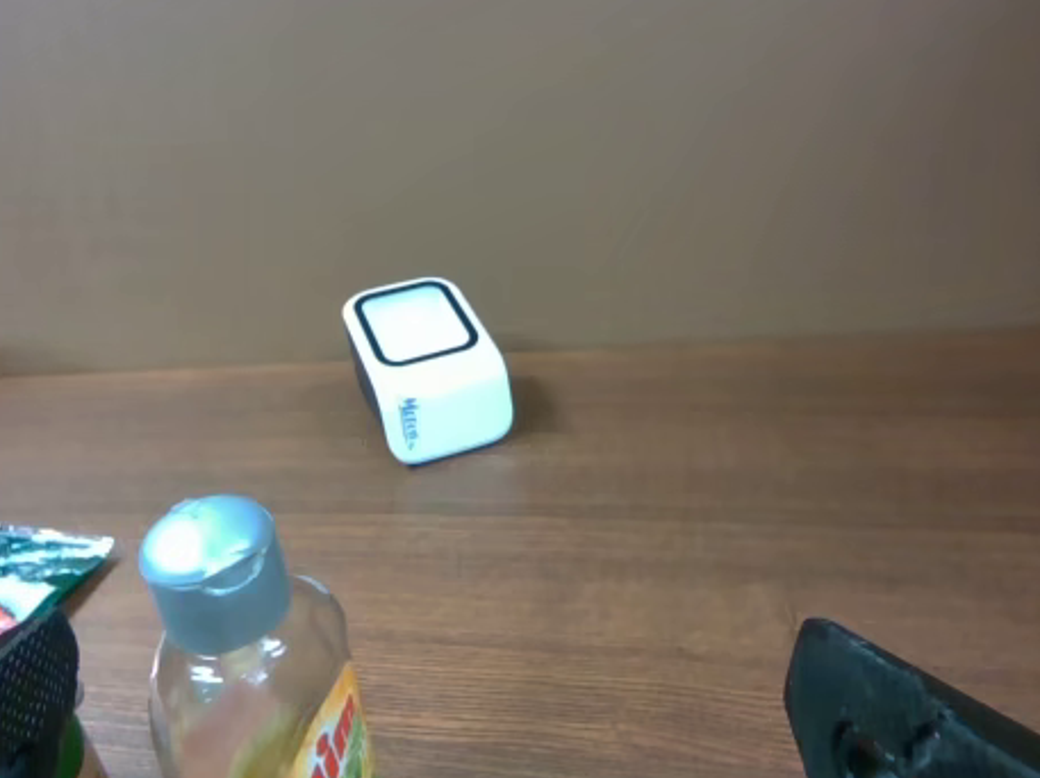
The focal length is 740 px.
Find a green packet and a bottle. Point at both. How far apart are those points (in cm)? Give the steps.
Green packet: at (26, 565), depth ~ 42.7 cm
Bottle: at (260, 729), depth ~ 17.5 cm
Offset across the image ~ 19.7 cm
Depth offset = 42.7 - 17.5 = 25.2 cm
Distance = sqrt(offset across the image**2 + depth offset**2) = sqrt(19.7**2 + 25.2**2) = 32.0 cm
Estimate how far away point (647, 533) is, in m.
0.40
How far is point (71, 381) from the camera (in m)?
0.72
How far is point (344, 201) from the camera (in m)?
0.60
